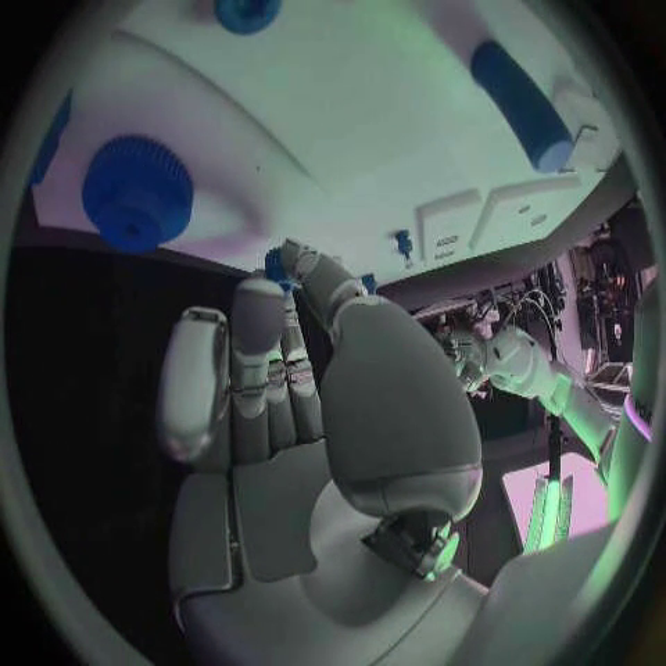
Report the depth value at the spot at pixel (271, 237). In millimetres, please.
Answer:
About 133 mm.
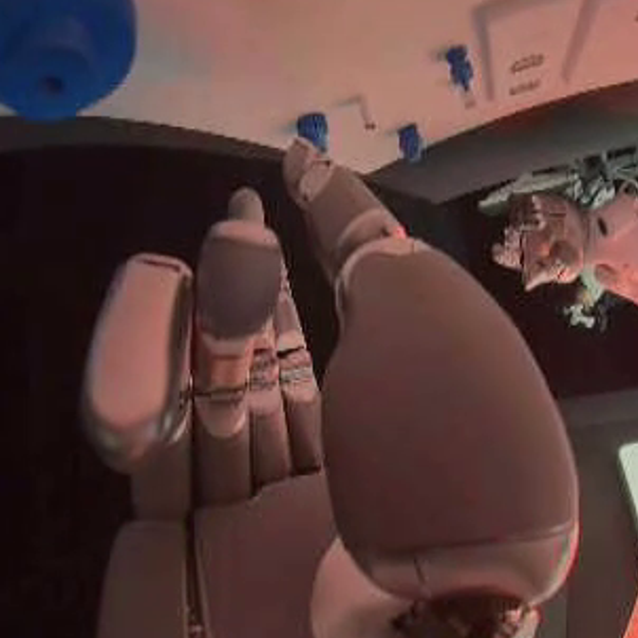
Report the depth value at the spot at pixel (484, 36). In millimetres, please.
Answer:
About 112 mm.
